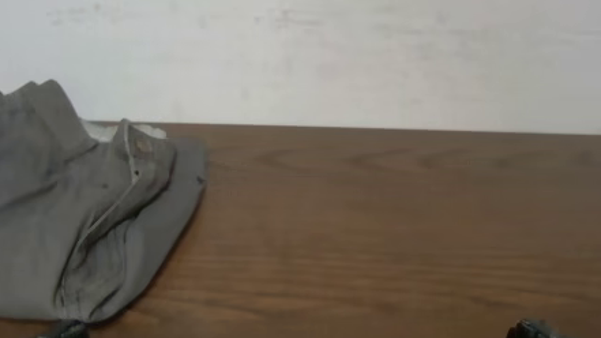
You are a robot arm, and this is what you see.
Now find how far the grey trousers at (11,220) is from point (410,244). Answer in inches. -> 13.2 inches
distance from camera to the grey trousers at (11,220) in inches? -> 13.2 inches
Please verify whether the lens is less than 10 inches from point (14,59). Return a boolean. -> false
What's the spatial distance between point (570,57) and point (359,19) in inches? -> 12.7 inches
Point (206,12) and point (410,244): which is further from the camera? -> point (206,12)
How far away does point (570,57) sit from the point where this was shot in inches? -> 25.3 inches
